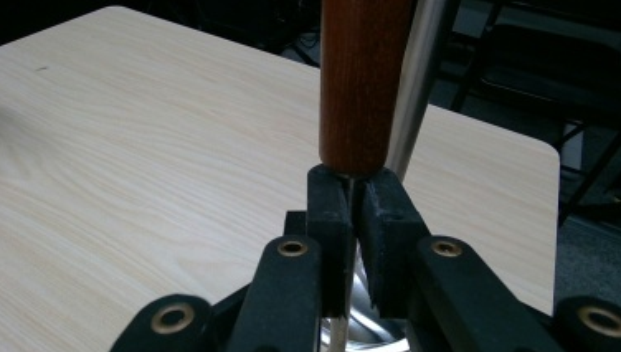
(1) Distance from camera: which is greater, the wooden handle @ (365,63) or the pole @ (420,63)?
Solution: the pole
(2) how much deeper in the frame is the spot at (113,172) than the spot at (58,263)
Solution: around 7.6 cm
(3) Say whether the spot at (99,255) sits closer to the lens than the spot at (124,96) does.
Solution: yep
